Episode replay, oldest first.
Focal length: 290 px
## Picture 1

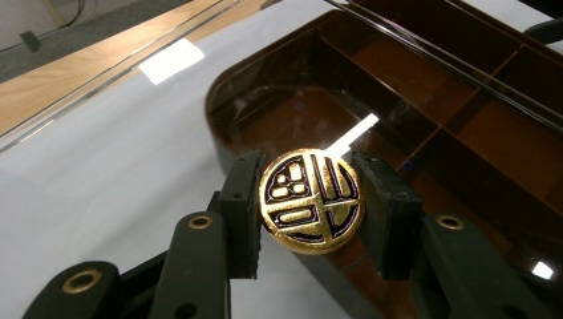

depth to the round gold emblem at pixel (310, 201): 0.089 m
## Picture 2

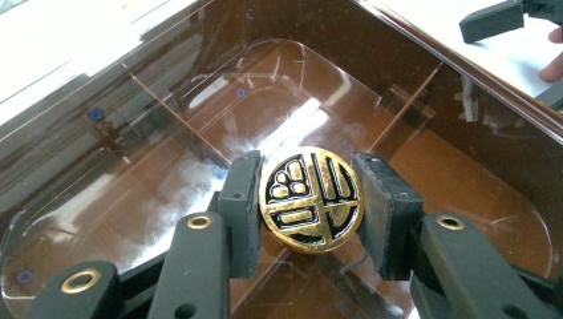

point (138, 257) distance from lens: 0.162 m
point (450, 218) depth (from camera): 0.070 m
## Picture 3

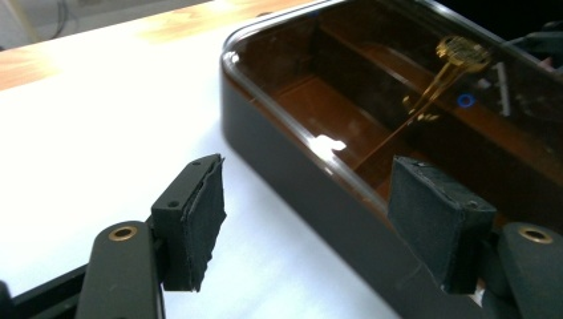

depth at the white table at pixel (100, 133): 0.225 m
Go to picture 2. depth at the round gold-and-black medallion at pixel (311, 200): 0.090 m
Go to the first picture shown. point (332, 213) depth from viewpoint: 0.088 m
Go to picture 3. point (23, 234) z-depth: 0.173 m
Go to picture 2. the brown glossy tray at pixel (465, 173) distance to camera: 0.184 m
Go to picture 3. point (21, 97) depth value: 0.234 m
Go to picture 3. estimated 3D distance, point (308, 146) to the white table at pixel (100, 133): 0.171 m
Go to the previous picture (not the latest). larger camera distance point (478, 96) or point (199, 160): Point (199, 160)
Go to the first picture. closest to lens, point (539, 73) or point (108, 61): Point (539, 73)
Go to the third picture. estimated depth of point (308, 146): 0.161 m
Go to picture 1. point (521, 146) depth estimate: 0.250 m
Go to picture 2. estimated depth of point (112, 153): 0.183 m
